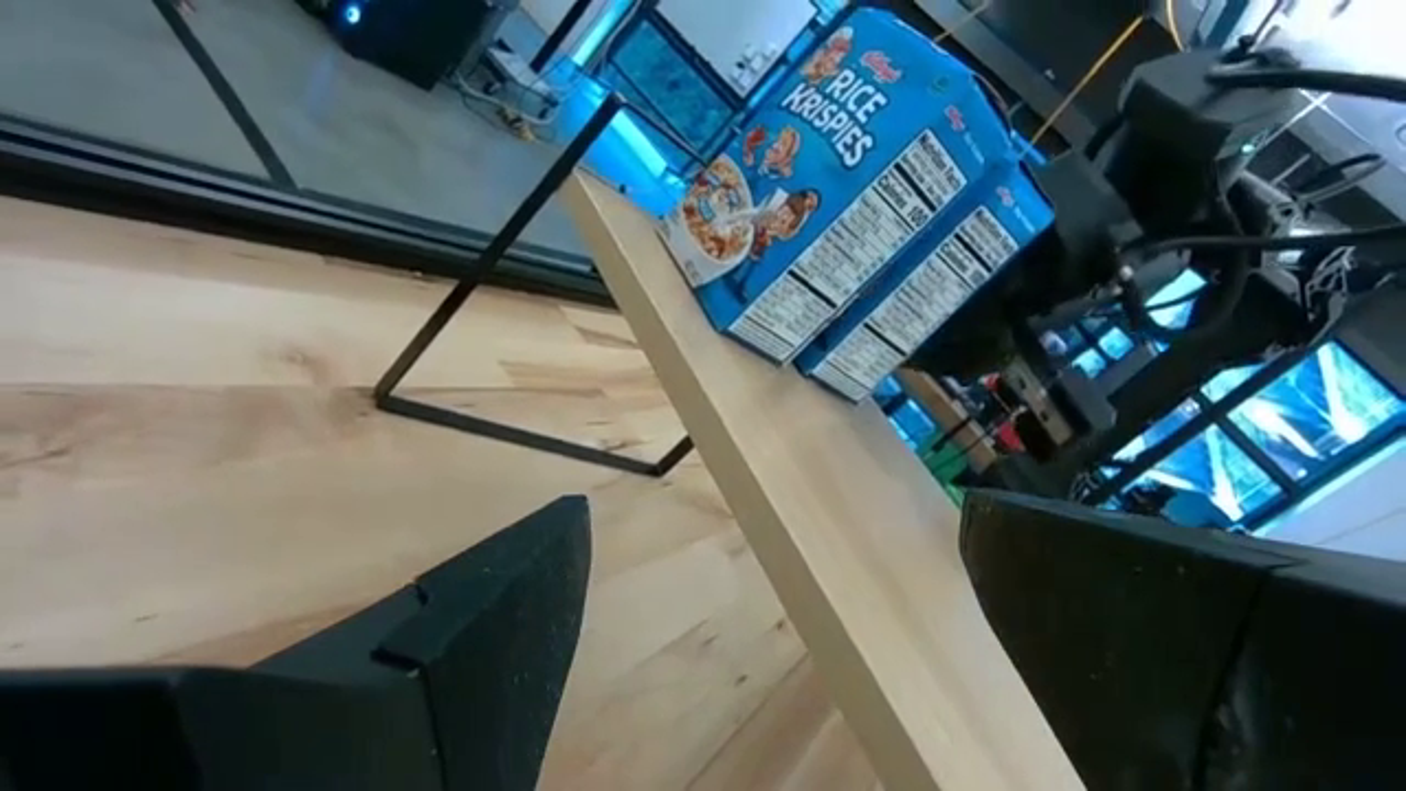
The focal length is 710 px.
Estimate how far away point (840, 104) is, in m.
0.26
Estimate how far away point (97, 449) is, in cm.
22.4
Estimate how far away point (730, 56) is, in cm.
332.2
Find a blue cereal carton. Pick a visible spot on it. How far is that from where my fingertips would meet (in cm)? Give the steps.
Where the fingertips would meet: at (775, 527), depth ≈ 11.0 cm
Blue cereal carton: at (871, 139), depth ≈ 24.5 cm
Forward = object depth - fingertip depth = 24.5 - 11.0 = 13.5 cm
Right of the fingertips ≈ 4.6 cm
Down from the fingertips ≈ -11.0 cm
Straight-line distance = sqrt(forward^2 + right^2 + down^2) = sqrt(13.5^2 + 4.6^2 + (-11.0)^2) = 18.0 cm
